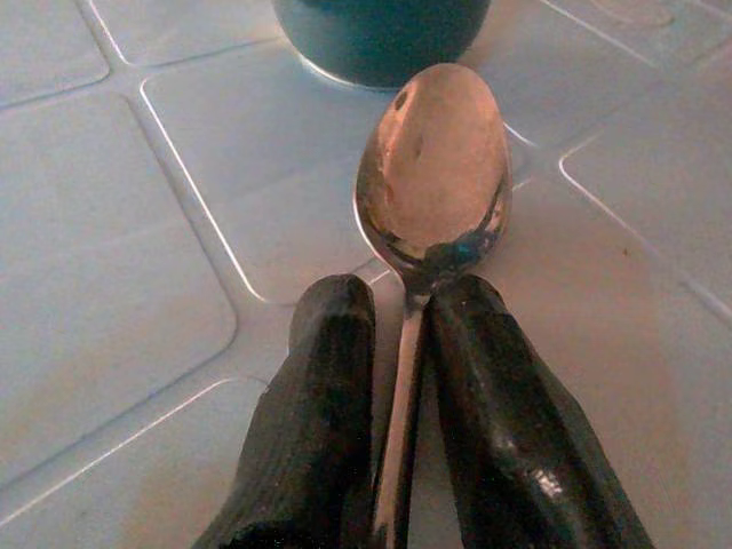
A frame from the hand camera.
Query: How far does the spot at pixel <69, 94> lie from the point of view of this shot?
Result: 14.0 cm
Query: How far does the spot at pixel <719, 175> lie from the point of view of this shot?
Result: 15.1 cm
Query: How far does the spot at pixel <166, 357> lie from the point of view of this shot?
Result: 9.5 cm
